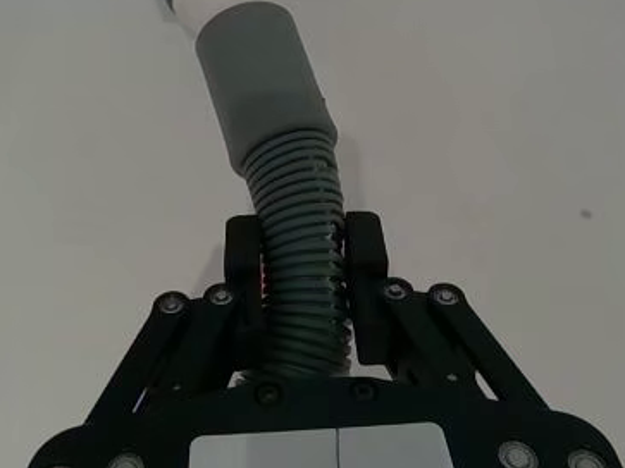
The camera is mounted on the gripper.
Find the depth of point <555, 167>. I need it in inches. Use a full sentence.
Point <555, 167> is at a depth of 11.8 inches.
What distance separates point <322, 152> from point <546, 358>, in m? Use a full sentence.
The straight-line distance between point <322, 152> and point <546, 358> is 0.147 metres.
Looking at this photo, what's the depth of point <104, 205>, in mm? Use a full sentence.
The distance between the lens and point <104, 205> is 256 millimetres.
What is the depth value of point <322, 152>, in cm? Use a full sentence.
Measured from the camera, point <322, 152> is 16.6 centimetres away.
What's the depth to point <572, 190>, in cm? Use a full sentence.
The depth of point <572, 190> is 29.7 centimetres.
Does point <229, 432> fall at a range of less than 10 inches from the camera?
yes
